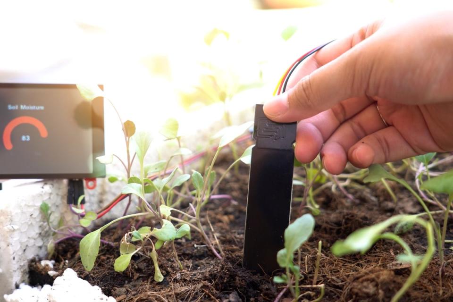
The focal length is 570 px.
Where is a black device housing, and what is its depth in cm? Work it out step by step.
Location: (268, 192)
Edge pixels: (261, 105), (261, 270)
Size in the image = 270 − 105 = 165 px
True size ≈ 8.5 cm
Distance from the camera = focal length × true size ÷ size in the image = 570 × 8.5 ÷ 165 = 29.4 cm
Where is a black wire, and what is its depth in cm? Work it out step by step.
Location: (300, 62)
Edge pixels: (281, 92), (332, 39)
Size in the image = √((332 − 281)² + (92 − 39)²) = 74 px
True size ≈ 4.1 cm
Distance from the camera = focal length × true size ÷ size in the image = 570 × 4.1 ÷ 74 = 31.6 cm
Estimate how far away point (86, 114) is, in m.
0.339
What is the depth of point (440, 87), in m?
0.280
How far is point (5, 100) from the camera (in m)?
0.336
